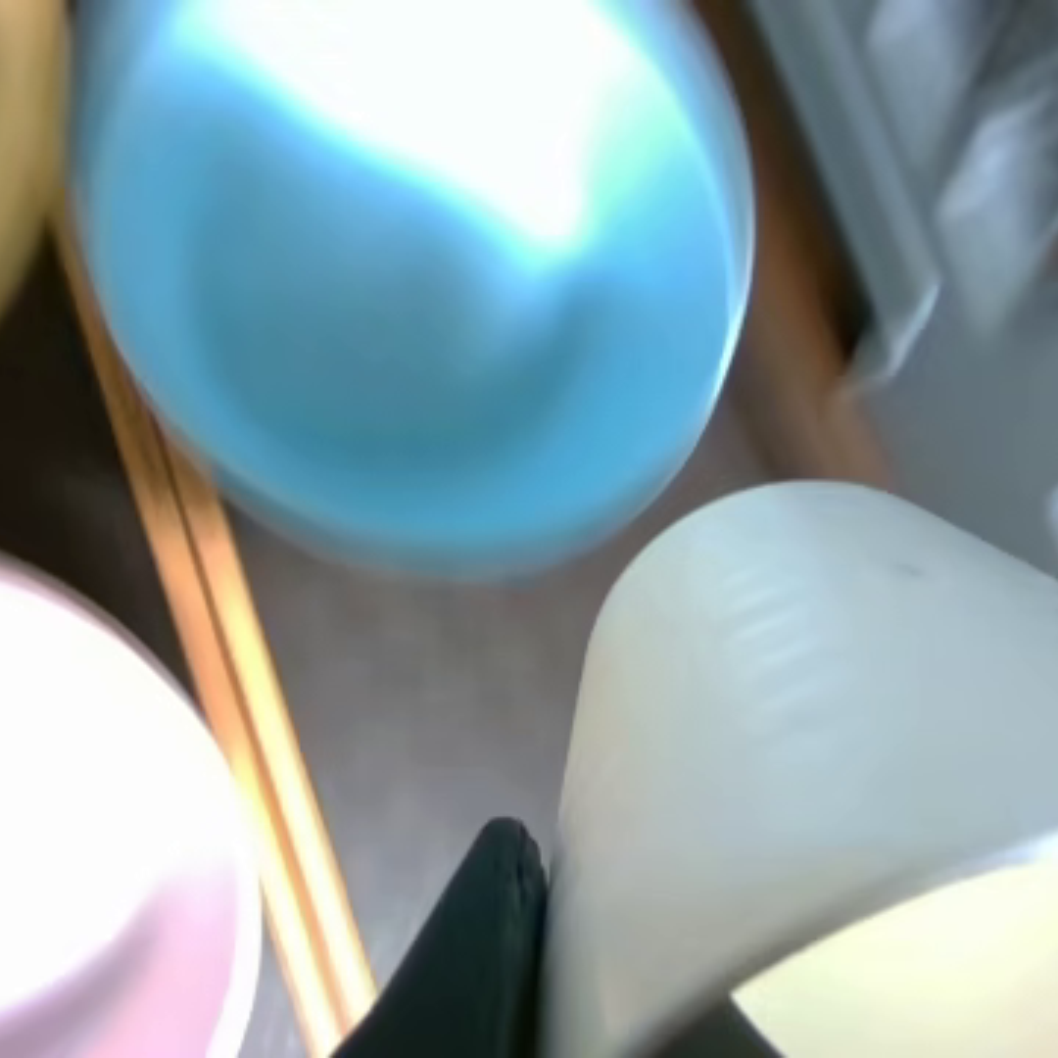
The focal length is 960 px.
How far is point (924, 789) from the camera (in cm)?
6.1
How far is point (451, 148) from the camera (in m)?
0.213
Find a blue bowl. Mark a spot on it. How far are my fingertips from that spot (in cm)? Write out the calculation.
Where the fingertips would meet: pixel (533, 868), depth: about 9.5 cm
Blue bowl: pixel (412, 189), depth: about 21.5 cm
Ahead = object depth - fingertip depth = 21.5 - 9.5 = 12.0 cm
Right of the fingertips: about -2.8 cm
Down from the fingertips: about -11.1 cm
Distance = sqrt(ahead^2 + right^2 + down^2) = sqrt(12.0^2 + (-2.8)^2 + (-11.1)^2) = 16.6 cm
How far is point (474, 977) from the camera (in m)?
0.063
